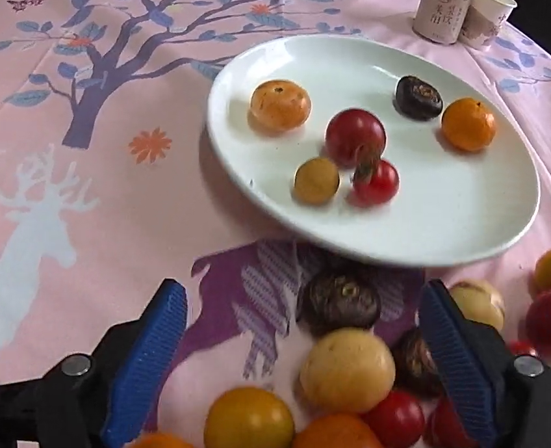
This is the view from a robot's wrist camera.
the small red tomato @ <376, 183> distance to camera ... 0.242 m
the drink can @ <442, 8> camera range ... 0.425 m
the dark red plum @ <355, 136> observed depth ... 0.255 m
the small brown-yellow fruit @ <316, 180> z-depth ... 0.239 m
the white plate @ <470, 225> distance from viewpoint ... 0.256 m
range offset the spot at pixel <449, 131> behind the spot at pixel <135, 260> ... 0.076 m
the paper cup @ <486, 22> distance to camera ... 0.435 m
